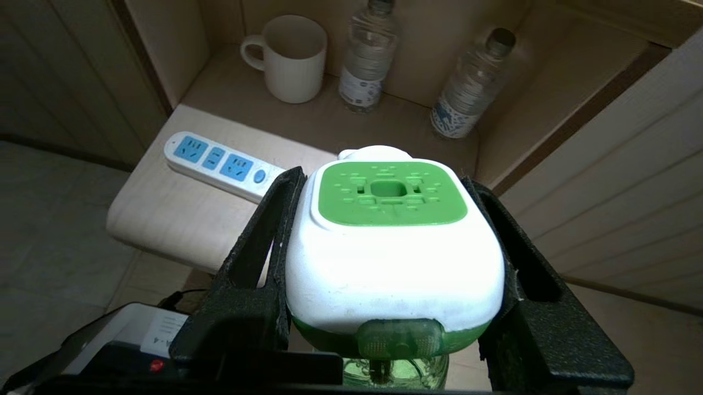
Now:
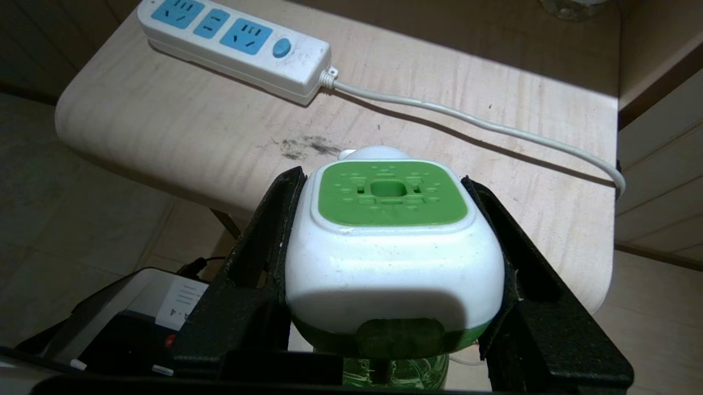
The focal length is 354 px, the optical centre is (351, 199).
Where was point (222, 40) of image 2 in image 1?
[221, 171]
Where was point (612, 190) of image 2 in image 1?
hidden
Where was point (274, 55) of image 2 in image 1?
[255, 181]
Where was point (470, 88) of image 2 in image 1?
hidden
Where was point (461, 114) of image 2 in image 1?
hidden
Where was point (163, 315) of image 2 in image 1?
[148, 343]
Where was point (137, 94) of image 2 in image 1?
[163, 203]
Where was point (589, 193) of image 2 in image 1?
hidden
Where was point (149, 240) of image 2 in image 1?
[125, 274]
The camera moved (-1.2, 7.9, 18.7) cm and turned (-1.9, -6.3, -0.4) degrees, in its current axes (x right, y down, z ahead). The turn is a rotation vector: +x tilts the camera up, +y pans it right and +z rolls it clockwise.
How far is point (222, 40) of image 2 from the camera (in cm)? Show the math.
Same point in image 1: (221, 171)
Lens distortion: small
Without the rotation = (221, 171) rotated by (1.9, 6.3, 0.4) degrees = (264, 160)
Disparity in y = 160 - 40 = 120 px
Pixels from centre = 160 - 199 = -39 px
Depth = (focal length · move down - pixels from centre · move ahead) / disparity = (354 · 7.9 - (-39) · 18.7) / 120 = (2796.6 - (-729.3)) / 120 = 3525.9 / 120 = 29.4 cm
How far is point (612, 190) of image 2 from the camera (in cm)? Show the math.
Same point in image 1: hidden, so can't triangulate
Depth by eye ≈ 29.5 cm
